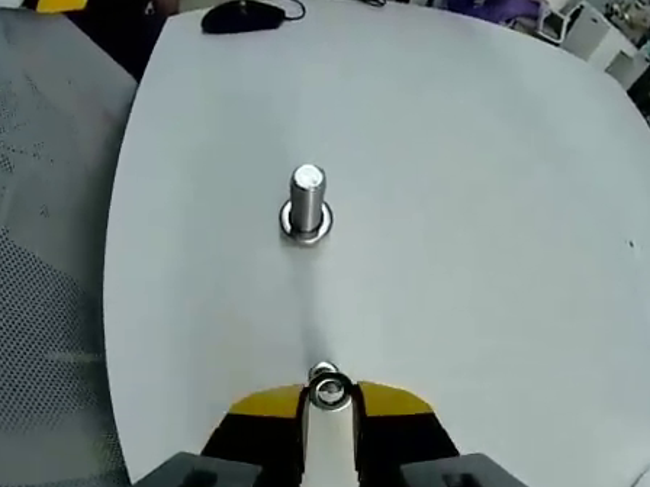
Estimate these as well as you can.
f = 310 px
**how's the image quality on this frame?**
It's a bit soft and low-res, but the lighting is even enough to see the tabletop clearly.

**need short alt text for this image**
Gripper holding a metal part near an upright stud on a white table

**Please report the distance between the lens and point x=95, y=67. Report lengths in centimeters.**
around 21.8 centimetres

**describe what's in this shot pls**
A gripper with yellow and black fingers holds a small shiny metal part over a white table, with a metal stud standing upright in a ring-like base ahead of it and a black mouse near the far edge.

